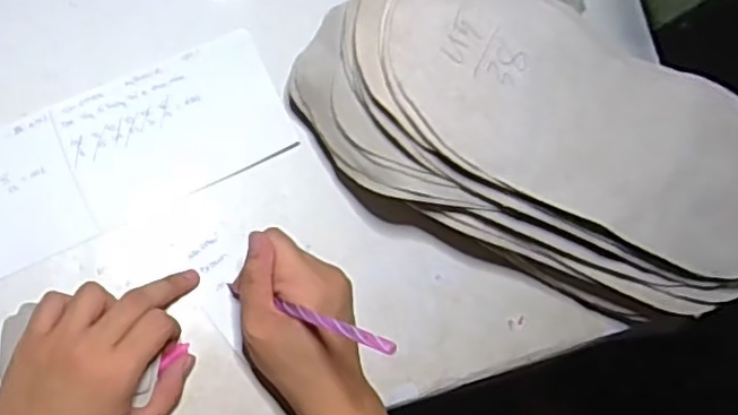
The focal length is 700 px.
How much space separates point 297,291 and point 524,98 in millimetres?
185

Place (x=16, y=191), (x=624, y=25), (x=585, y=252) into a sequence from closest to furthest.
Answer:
1. (x=16, y=191)
2. (x=585, y=252)
3. (x=624, y=25)

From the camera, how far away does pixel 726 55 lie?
1.246m

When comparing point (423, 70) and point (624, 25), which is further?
point (624, 25)

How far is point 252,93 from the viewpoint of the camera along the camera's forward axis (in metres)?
0.522

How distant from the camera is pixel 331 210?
1.745ft

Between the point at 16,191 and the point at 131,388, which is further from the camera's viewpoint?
the point at 16,191

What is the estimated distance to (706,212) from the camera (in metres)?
0.504

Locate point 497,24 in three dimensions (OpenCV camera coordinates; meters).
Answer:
(0.076, -0.112, 0.467)

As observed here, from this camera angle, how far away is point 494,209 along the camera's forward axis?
0.480 metres

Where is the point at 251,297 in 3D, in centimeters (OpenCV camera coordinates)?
(-7.6, 5.8, 43.9)

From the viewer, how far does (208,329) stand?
0.481 meters

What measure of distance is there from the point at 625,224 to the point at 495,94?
11.6 cm

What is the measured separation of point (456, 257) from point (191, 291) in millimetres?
200

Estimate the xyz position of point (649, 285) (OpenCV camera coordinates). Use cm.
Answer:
(18.8, 5.6, 51.6)

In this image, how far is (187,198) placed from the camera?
19.65 inches

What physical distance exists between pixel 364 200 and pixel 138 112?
180mm

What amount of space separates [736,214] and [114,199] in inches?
16.54

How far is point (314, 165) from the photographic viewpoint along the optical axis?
53.0 centimetres

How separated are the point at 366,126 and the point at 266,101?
97mm

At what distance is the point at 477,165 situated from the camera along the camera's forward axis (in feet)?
1.465

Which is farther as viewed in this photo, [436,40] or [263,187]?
[263,187]

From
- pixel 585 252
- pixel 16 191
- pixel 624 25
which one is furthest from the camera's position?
pixel 624 25
